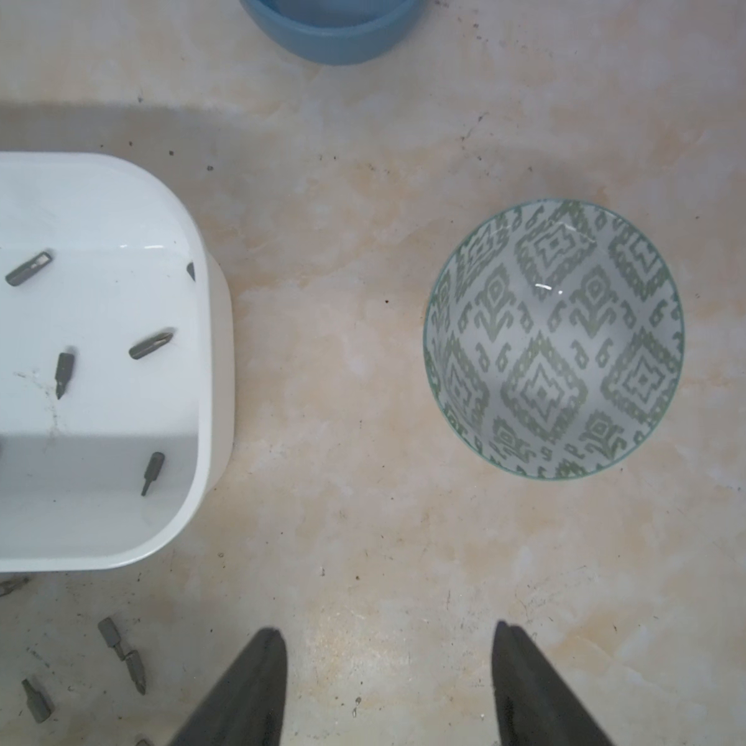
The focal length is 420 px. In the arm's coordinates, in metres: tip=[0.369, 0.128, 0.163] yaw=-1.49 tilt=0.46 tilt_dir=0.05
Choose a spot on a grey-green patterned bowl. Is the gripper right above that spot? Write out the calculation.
Grey-green patterned bowl: at (554, 338)
Going straight down, the gripper lands at: (390, 481)
Error right in the picture ≈ 0.091 m
Error up in the picture ≈ 0.077 m
Picture right, in the arm's axes = (cos(yaw), sin(yaw)) = (cos(-1.49), sin(-1.49)) = (0.081, -0.997)
Picture up, in the arm's axes = (-sin(yaw), cos(yaw)) = (0.997, 0.081)
Move = error right × picture right + error up × picture up = 0.091 × (0.081, -0.997) + 0.077 × (0.997, 0.081) = (0.084, -0.084) m
Goal = tip + move = (0.369, 0.128) + (0.084, -0.084) = (0.453, 0.044) m
Distance to move = √(0.084² + (-0.084)²) = 0.119 m
Lined up (within 0.02 m)? 0.119 ≥ 0.02, so no
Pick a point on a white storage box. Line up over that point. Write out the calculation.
White storage box: at (209, 361)
Going straight down, the gripper lands at: (390, 481)
Error right in the picture ≈ -0.078 m
Error up in the picture ≈ 0.061 m
Picture right, in the arm's axes = (cos(yaw), sin(yaw)) = (cos(-1.49), sin(-1.49)) = (0.081, -0.997)
Picture up, in the arm's axes = (-sin(yaw), cos(yaw)) = (0.997, 0.081)
Move = error right × picture right + error up × picture up = -0.078 × (0.081, -0.997) + 0.061 × (0.997, 0.081) = (0.054, 0.083) m
Goal = tip + move = (0.369, 0.128) + (0.054, 0.083) = (0.423, 0.211) m
Distance to move = √(0.054² + 0.083²) = 0.099 m
Lined up already (within 0.02 m)? 0.099 ≥ 0.02, so no
